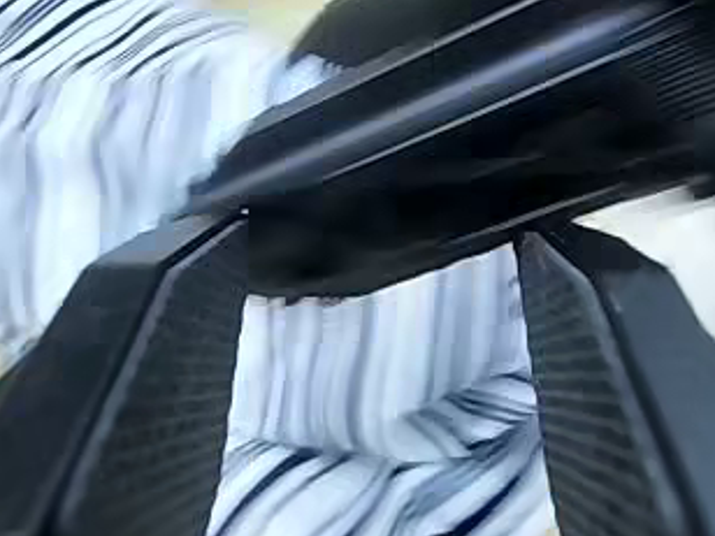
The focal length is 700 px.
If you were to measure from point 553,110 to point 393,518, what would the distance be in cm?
10.1

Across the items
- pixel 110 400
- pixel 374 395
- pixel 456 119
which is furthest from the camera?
pixel 374 395

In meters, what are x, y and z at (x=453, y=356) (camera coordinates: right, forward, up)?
(0.021, 0.154, -0.019)

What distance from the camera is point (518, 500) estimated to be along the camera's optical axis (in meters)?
0.158

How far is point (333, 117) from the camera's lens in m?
0.098

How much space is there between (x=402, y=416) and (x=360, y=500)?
19 millimetres

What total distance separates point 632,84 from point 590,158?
0.034 feet

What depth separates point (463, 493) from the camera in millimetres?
157

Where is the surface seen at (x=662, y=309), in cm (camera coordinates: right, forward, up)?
(2.9, 6.6, -0.4)

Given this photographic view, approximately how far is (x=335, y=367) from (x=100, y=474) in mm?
96

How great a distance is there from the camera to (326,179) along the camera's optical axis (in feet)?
0.315

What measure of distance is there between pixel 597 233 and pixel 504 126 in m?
0.019

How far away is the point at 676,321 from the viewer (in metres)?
0.065

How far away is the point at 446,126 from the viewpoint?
8.8 cm

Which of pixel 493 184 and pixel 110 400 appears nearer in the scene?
pixel 110 400

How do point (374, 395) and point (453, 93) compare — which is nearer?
point (453, 93)

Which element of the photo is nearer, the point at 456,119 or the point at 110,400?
the point at 110,400

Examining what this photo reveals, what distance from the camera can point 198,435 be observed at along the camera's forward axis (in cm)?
8.0

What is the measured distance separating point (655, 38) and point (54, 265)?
0.461 feet

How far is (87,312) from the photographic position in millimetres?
71

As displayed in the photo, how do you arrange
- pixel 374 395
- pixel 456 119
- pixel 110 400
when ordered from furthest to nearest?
pixel 374 395
pixel 456 119
pixel 110 400

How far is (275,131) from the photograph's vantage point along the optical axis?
10.5 cm

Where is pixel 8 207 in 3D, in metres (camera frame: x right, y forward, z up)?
(-0.082, 0.170, 0.015)
